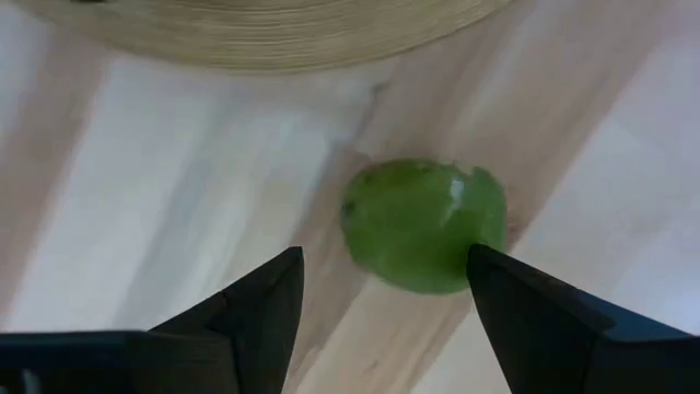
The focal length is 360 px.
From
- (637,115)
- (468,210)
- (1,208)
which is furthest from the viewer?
(1,208)

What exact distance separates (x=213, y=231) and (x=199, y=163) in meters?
0.03

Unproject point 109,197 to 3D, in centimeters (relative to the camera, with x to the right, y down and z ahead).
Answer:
(-10.2, -0.1, 14.8)

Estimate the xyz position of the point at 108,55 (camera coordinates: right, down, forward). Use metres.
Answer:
(-0.096, -0.057, 0.138)

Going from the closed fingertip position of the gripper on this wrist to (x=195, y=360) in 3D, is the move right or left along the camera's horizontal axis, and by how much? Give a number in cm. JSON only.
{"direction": "left", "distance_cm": 3.2}

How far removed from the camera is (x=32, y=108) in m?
0.14

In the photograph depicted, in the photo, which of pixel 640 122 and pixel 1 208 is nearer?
pixel 640 122

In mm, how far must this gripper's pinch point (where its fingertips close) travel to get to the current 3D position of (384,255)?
9

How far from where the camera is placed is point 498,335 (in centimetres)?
8.8

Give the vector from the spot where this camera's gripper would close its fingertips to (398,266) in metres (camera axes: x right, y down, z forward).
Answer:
(0.005, 0.003, 0.009)

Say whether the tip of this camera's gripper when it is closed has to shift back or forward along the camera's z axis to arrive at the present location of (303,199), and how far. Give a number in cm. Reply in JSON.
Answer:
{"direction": "forward", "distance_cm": 3.4}

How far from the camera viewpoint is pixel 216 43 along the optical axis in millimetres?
134

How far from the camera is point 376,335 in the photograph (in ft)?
0.50

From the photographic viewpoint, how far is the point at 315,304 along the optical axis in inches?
5.94

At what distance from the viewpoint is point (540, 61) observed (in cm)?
13.0

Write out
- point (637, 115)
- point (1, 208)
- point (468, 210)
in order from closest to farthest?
point (468, 210) < point (637, 115) < point (1, 208)

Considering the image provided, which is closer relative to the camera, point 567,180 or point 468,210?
point 468,210

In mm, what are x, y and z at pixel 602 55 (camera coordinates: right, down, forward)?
(91, -53, 128)

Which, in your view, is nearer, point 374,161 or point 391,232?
point 391,232

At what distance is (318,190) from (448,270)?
59 millimetres

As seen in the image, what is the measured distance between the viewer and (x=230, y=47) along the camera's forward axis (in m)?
0.13

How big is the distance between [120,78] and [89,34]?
0.02 m

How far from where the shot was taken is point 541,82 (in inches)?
5.15

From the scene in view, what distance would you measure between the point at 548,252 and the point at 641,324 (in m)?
0.09

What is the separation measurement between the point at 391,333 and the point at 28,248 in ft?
0.53

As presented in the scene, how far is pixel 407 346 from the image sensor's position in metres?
0.15

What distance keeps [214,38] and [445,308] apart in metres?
0.14
